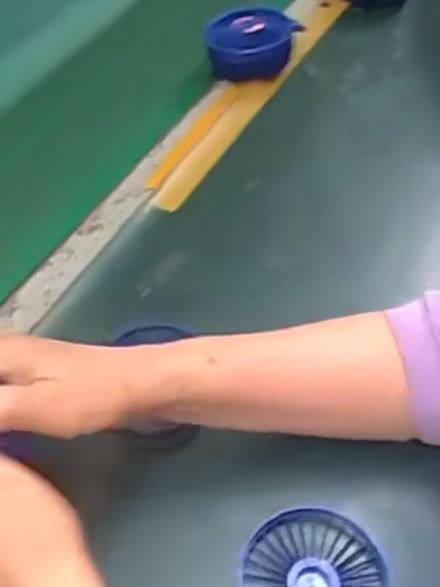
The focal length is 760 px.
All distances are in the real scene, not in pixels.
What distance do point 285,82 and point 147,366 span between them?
1.381 feet

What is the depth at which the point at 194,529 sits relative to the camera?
0.491m

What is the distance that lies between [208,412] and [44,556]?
0.126 m

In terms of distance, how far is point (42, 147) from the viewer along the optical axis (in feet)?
2.692

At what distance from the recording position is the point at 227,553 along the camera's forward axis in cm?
48.9

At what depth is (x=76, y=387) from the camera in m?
0.401

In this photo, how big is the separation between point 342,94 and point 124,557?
0.489 m

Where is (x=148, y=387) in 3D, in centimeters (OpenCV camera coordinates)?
(-3.9, 5.2, 41.9)

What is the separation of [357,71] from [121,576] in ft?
1.749

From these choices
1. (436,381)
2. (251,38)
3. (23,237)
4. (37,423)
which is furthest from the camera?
(23,237)

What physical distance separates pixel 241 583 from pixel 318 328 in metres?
0.157

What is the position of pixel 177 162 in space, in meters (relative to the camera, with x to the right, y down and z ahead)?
(-0.037, -0.117, 0.672)

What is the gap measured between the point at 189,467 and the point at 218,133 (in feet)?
1.094

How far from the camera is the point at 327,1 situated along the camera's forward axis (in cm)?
84.4

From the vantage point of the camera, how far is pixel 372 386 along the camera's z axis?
18.20 inches

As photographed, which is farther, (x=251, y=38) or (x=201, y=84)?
(x=201, y=84)

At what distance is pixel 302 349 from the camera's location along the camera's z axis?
460 millimetres

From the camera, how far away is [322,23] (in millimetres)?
849

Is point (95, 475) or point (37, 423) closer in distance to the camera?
point (37, 423)

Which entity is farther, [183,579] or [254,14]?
[254,14]

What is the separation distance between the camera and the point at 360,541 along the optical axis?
46.9 cm

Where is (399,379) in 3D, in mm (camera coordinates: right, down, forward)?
(108, 52, 466)

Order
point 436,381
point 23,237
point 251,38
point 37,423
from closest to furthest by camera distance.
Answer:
point 37,423 < point 436,381 < point 251,38 < point 23,237
